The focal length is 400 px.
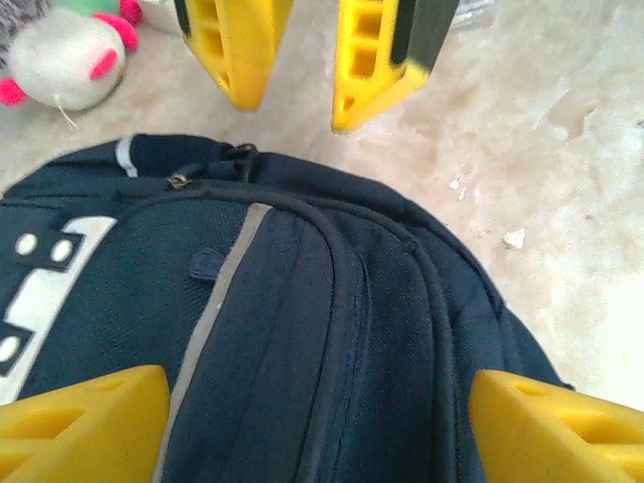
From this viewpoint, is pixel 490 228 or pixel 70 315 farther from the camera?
pixel 490 228

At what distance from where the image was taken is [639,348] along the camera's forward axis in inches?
8.08

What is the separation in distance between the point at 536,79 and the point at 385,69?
0.240 meters

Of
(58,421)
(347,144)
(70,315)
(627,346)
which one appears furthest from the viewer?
(347,144)

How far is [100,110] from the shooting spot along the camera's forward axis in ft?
1.502

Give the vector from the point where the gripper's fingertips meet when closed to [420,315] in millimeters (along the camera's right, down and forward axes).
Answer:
(34, -11, 37)

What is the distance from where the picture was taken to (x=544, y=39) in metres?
0.322

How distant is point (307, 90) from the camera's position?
0.374 meters

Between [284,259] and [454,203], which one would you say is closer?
[284,259]

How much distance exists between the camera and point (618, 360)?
0.206m

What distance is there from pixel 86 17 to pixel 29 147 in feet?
0.535

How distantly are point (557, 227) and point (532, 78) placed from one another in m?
0.134

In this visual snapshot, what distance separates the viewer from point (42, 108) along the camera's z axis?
49.7 cm

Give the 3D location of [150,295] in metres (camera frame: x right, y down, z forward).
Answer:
(-0.072, 0.022, 0.171)

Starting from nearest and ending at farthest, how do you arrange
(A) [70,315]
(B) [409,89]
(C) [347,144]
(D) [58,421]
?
1. (D) [58,421]
2. (B) [409,89]
3. (A) [70,315]
4. (C) [347,144]

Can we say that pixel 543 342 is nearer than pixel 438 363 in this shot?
No

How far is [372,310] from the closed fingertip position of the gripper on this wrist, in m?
0.049

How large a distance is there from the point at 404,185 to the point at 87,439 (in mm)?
263

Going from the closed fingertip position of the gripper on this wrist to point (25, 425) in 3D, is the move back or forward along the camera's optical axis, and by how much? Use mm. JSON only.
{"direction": "back", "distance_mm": 24}

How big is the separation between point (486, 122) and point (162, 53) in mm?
390

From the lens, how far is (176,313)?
0.536 ft

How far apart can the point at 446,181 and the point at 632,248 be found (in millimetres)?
117

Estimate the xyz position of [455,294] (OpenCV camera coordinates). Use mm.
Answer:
(50, 18, 141)

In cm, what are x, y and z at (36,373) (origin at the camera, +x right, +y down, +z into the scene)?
(-12.1, 5.6, 17.0)

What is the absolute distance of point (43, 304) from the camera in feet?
0.723

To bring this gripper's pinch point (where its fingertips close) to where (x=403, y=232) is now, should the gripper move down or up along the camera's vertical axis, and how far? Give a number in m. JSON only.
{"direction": "up", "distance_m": 0.039}

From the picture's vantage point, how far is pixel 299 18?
0.434m
